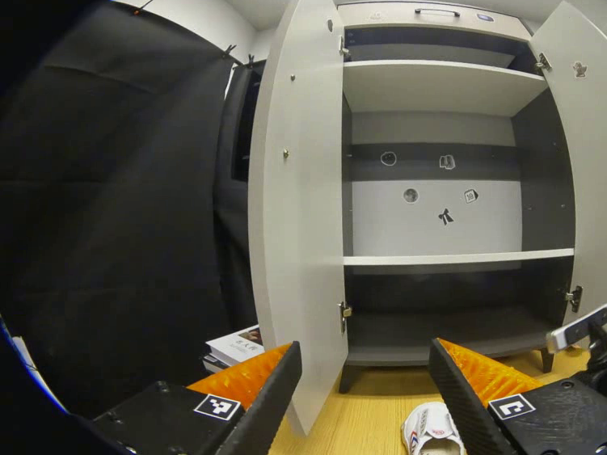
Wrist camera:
How far is the surface at 350,412 from where the picture was taken? (in inches) Answer in a sentence. The surface at 350,412 has a depth from the camera of 14.2 inches.
Please tell me the depth of the surface at 188,179 as seen from the camera. (in inches) Answer in a sentence. The range from the camera to the surface at 188,179 is 32.3 inches.
How far away does the surface at 314,168 sit from the point where this was shot? (in inches) Answer in a sentence. From where the picture was taken, the surface at 314,168 is about 11.7 inches away.
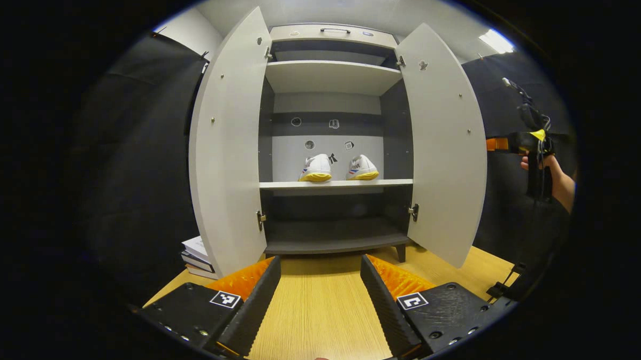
How far is the surface at 370,147 from where the picture was taken? (in inches) Answer in a sentence. The surface at 370,147 has a depth from the camera of 27.4 inches.
Please tell me the depth of the surface at 435,79 as seen from the camera. (in inches) Answer in a sentence. The range from the camera to the surface at 435,79 is 11.4 inches.
How far away does the surface at 271,245 sit from the point where this was shot? (in inches) Answer in a sentence. From where the picture was taken, the surface at 271,245 is about 17.8 inches away.
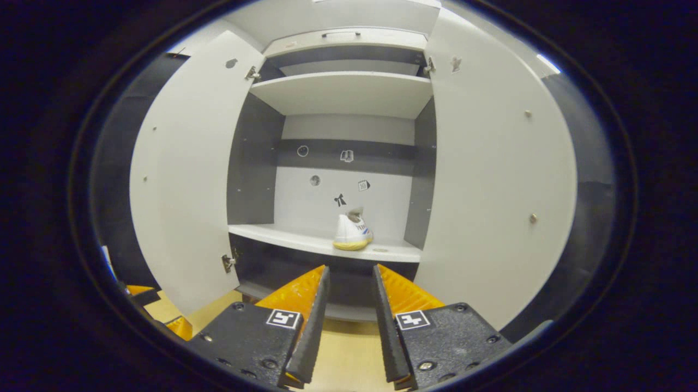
How far is the surface at 271,129 from where the picture was taken? (in inches) Answer in a sentence. The surface at 271,129 has a depth from the camera of 21.1 inches.
Please tell me the depth of the surface at 356,155 as seen from the camera. (in inches) Answer in a sentence. The range from the camera to the surface at 356,155 is 23.4 inches.
How far away does the surface at 354,331 sit from the point where this was shot? (in inches) Answer in a sentence. From where the picture was taken, the surface at 354,331 is about 15.1 inches away.
